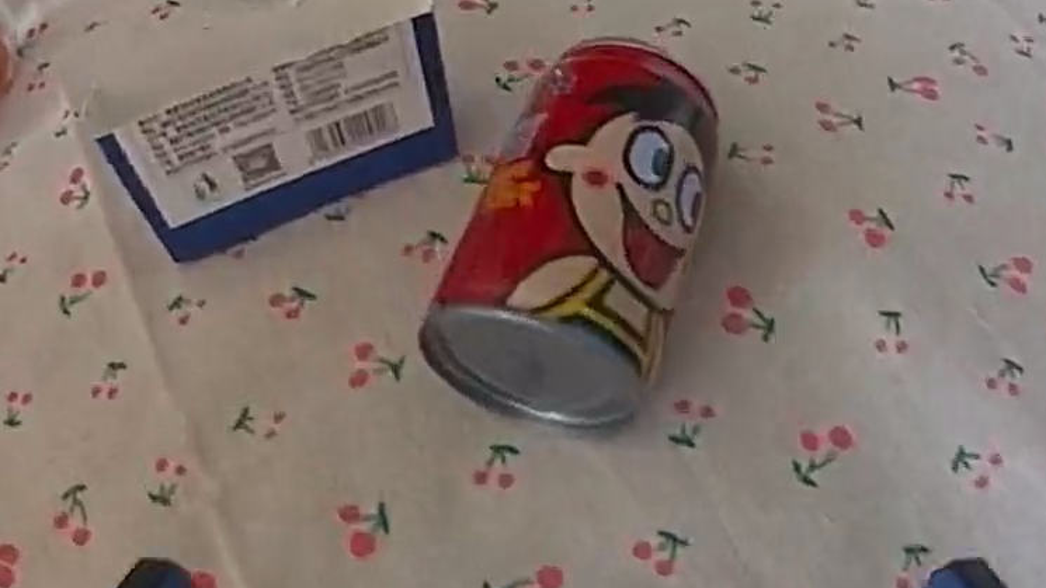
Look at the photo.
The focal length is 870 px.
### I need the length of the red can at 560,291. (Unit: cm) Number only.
9.4

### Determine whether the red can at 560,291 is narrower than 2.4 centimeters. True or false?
False.

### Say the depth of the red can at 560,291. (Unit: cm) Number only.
16.8

